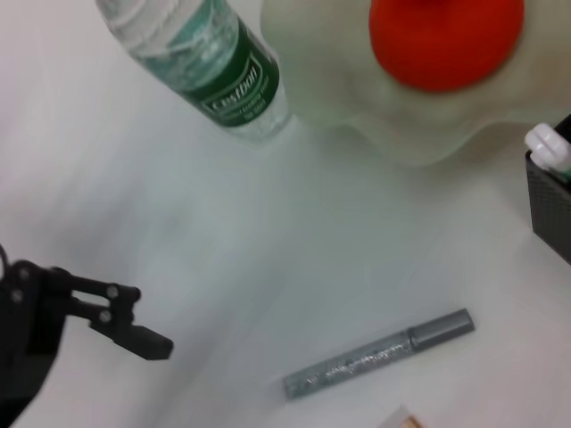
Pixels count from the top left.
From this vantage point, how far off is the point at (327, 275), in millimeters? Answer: The point at (327, 275) is at a depth of 327 millimeters.
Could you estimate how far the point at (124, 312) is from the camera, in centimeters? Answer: From the lens, the point at (124, 312) is about 24.2 centimeters away.
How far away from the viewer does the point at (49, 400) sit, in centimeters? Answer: The point at (49, 400) lies at roughly 38.7 centimeters from the camera.
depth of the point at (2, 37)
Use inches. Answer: The estimated depth of the point at (2, 37) from the camera is 21.0 inches.
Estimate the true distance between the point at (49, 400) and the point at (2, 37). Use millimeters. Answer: Measured point to point, the point at (49, 400) and the point at (2, 37) are 357 millimeters apart.
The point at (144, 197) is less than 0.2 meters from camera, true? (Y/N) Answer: N
